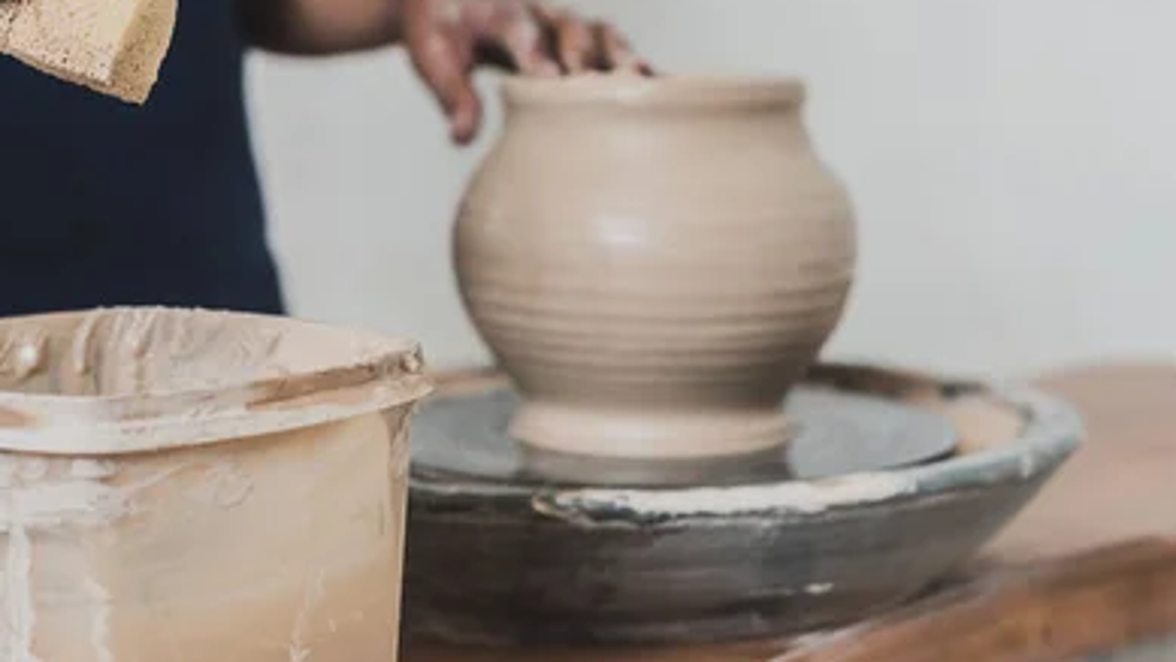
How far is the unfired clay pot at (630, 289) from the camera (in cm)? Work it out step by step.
Opposite edges: (452, 267), (854, 267)
Physical size ~ 20.5 cm
Apparent size = 854 - 452 = 402 px
Focal length ~ 1940 px
Depth = focal length * physical size / apparent size = 1940 * 20.5 / 402 = 98.9 cm
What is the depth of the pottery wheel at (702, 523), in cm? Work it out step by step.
Opposite edges: (412, 460), (1081, 443)
Physical size ~ 29.3 cm
Apparent size = sqrt((1081 - 412)**2 + (460 - 443)**2) = 669 px
Depth = focal length * physical size / apparent size = 1940 * 29.3 / 669 = 85.0 cm
